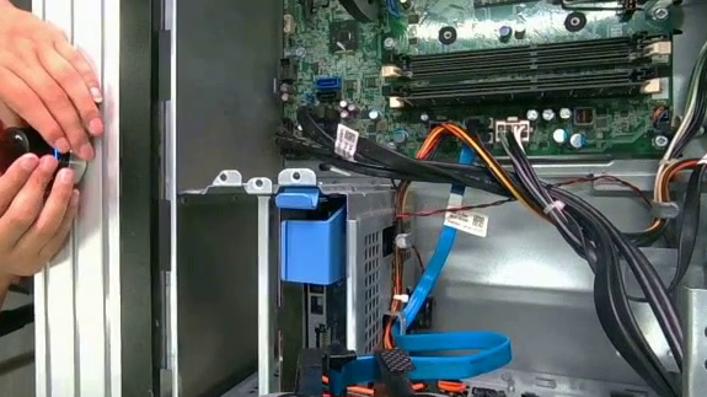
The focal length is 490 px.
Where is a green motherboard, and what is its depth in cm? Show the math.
Location: (471, 42)
Edges: (284, 20), (676, 20)
Size in pixels = 676 - 284 = 392 px
Actual size ~ 24.5 cm
Depth = focal length * actual size / size in pixels = 490 * 24.5 / 392 = 30.6 cm
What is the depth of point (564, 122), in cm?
29.1
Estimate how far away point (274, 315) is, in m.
0.217
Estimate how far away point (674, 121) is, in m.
0.272
